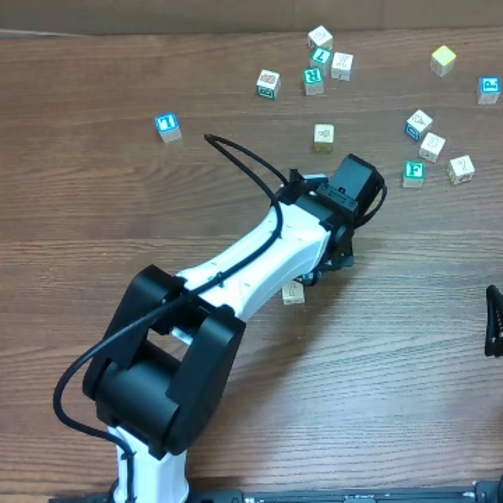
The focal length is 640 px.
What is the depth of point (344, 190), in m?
0.713
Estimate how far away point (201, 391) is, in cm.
46.8
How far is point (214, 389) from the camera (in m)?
0.491
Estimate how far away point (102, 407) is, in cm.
50.2
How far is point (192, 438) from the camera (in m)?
0.510
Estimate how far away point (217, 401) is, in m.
0.521
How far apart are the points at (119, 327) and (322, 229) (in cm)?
21.6
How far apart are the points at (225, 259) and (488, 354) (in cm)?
34.9
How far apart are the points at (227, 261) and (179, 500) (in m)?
0.297
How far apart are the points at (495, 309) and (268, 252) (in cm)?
30.9
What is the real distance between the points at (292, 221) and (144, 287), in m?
0.175
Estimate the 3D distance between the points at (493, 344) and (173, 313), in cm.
38.2
